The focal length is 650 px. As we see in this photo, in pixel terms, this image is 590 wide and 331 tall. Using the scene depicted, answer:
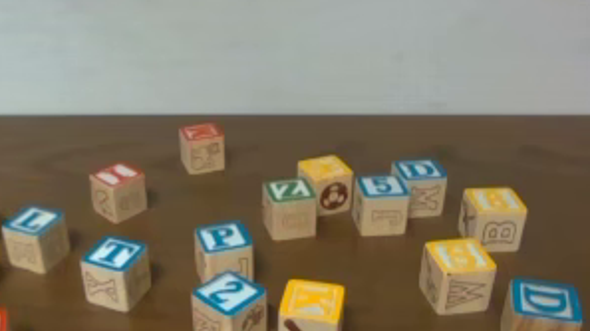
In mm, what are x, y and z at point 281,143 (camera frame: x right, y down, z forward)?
(-14, -18, 571)

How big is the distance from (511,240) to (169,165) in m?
0.262

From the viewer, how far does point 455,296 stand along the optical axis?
37.3 cm

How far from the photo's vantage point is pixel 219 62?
60.7 centimetres

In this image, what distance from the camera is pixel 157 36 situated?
595 millimetres

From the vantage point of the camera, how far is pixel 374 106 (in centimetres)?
62.8

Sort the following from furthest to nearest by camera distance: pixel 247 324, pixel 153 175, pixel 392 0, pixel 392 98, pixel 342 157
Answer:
pixel 392 98 → pixel 392 0 → pixel 342 157 → pixel 153 175 → pixel 247 324

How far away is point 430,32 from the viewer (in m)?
0.599

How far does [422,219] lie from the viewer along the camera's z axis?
18.30 inches

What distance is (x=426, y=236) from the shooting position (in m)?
0.446

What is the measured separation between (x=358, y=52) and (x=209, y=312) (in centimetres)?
34.2

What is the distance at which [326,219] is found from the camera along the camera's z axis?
0.462m

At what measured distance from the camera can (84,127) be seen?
599mm

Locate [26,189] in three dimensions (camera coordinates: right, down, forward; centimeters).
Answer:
(-21.5, 1.8, 49.1)

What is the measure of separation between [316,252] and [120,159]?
209 mm

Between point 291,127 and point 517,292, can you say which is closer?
point 517,292

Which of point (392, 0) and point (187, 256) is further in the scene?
point (392, 0)

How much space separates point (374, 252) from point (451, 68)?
249 mm

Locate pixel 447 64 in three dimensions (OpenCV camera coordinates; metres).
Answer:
(0.132, -0.089, 0.612)

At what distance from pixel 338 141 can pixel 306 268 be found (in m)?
0.189

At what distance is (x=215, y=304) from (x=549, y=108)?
422mm

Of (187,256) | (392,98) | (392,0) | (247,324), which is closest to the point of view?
(247,324)

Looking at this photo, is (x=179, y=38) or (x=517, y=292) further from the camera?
(x=179, y=38)
